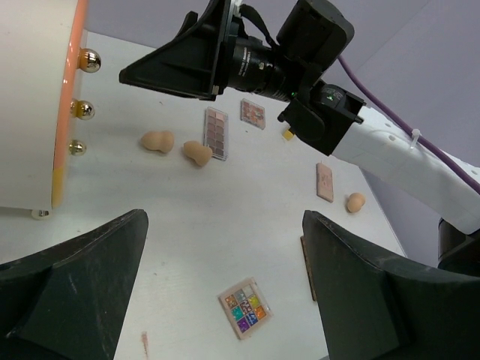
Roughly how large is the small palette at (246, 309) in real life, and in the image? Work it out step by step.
Physical size ≈ 7.2 cm
Edges: (234, 287), (257, 328)
Apparent size = sqrt((257 - 234)^2 + (328 - 287)^2) = 47 px
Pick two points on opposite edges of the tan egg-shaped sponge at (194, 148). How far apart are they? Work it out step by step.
Physical size ≈ 5.2 cm
Edges: (187, 142), (208, 160)
Apparent size = sqrt((208 - 187)^2 + (160 - 142)^2) = 28 px
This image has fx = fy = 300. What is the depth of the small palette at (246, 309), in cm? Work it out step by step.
Depth = focal length * physical size / apparent size = 300 * 7.2 / 47 = 46.0 cm
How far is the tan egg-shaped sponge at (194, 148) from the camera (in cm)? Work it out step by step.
Depth = focal length * physical size / apparent size = 300 * 5.2 / 28 = 55.7 cm
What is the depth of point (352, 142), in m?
0.34
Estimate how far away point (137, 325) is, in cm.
38.3
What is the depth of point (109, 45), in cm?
60.7
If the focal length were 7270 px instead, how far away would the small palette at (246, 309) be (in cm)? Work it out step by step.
Depth = focal length * physical size / apparent size = 7270 * 7.2 / 47 = 1113.7 cm
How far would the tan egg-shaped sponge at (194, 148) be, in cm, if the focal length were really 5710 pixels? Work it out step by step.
Depth = focal length * physical size / apparent size = 5710 * 5.2 / 28 = 1060.4 cm
